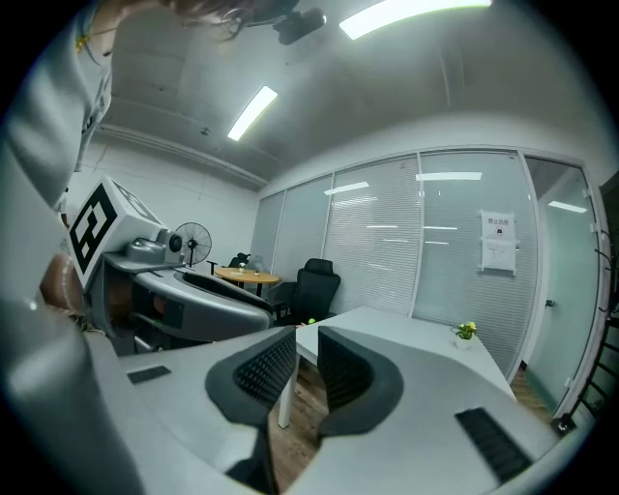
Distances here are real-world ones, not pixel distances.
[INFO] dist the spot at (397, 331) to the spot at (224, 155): 3.94 m.
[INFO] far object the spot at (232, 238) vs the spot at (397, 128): The spot at (232, 238).
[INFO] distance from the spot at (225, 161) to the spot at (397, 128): 2.98 m.
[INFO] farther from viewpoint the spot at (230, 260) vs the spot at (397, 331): The spot at (230, 260).
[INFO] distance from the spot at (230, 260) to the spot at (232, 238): 0.48 m.
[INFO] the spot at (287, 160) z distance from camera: 2.73 m.
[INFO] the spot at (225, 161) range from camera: 2.42 m.
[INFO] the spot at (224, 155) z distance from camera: 2.57 m.
